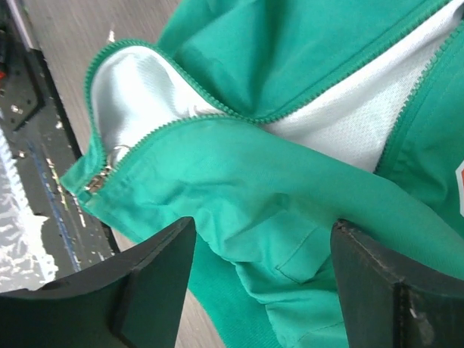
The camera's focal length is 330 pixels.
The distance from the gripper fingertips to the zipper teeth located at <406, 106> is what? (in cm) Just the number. 10.2
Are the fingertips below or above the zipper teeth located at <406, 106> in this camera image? below
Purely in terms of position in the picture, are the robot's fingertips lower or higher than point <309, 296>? higher
